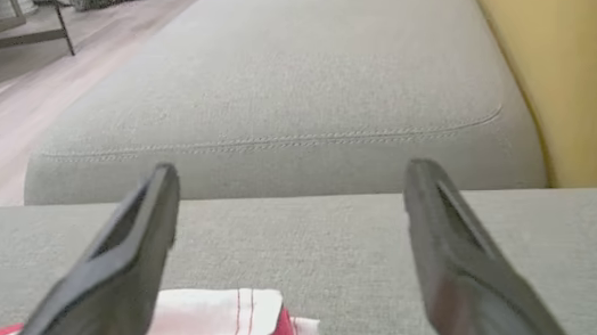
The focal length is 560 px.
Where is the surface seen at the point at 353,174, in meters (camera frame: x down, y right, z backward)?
(0.007, 0.052, -0.535)

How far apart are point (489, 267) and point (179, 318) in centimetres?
16.7

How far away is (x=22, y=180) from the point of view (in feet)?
4.406

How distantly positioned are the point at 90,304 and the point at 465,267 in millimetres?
53

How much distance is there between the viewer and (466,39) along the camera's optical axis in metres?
0.680

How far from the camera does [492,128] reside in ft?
1.747

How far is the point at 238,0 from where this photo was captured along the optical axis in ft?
3.158

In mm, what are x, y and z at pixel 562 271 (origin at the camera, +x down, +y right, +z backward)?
(50, 126, -273)

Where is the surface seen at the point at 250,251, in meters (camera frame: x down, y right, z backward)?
(0.048, -0.028, -0.325)

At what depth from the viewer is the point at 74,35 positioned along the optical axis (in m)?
2.664

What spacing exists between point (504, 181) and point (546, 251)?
0.251 meters

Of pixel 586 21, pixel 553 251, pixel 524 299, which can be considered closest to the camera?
pixel 524 299

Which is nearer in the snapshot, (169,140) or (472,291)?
(472,291)

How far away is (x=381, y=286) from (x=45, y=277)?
0.198 m

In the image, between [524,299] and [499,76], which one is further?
[499,76]

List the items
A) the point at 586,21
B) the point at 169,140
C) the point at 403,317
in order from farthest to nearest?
the point at 169,140, the point at 586,21, the point at 403,317

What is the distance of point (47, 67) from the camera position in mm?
2205

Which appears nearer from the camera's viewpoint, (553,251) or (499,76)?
(553,251)

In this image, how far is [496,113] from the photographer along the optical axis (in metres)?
0.541

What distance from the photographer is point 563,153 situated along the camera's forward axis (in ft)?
1.722

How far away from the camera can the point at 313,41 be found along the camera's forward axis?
2.249ft

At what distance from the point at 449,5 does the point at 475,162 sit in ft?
1.204

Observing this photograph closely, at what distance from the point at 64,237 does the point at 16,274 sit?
0.143ft
